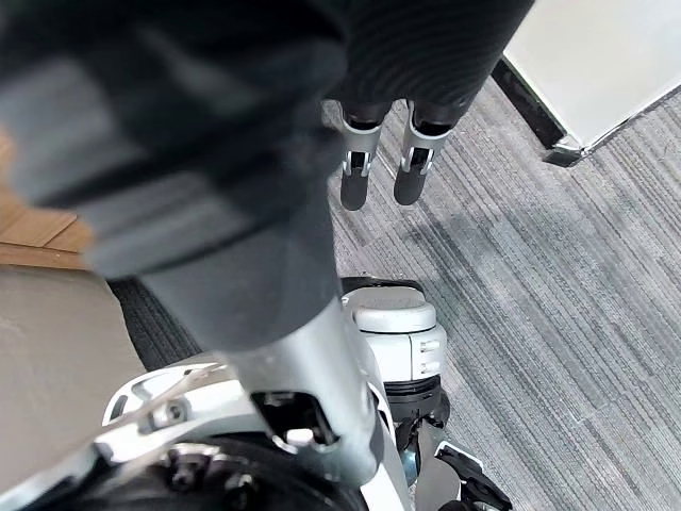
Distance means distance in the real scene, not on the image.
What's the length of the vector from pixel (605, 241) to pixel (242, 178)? 68.1cm
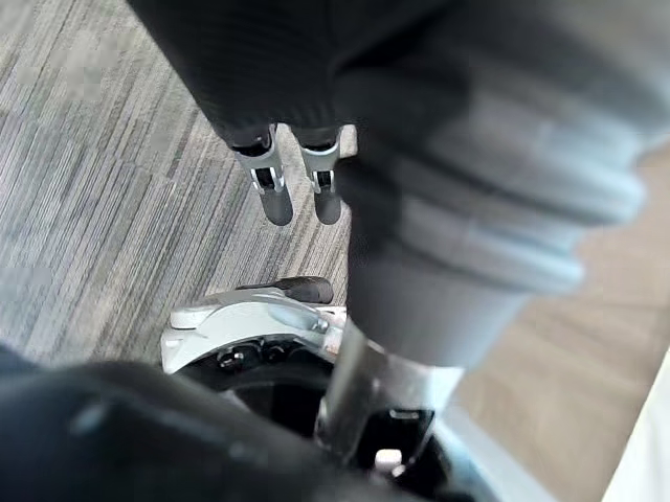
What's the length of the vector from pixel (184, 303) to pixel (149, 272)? 7.8cm
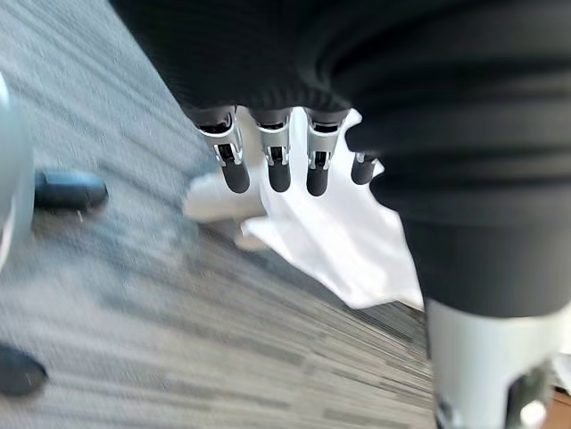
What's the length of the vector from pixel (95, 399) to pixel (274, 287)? 41.2cm
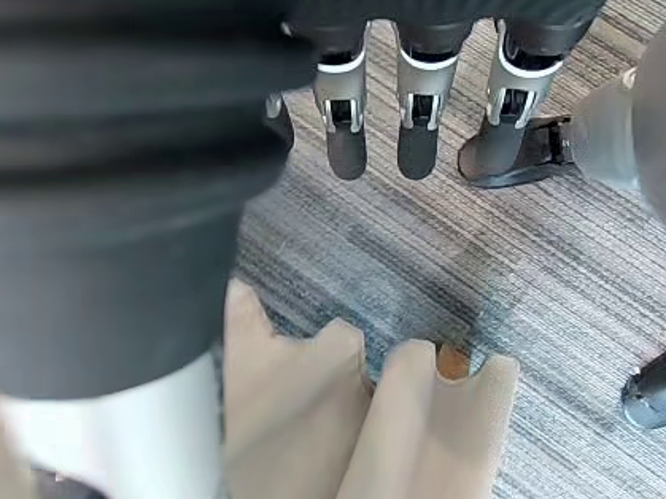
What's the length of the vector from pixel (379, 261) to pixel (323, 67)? 47.6cm
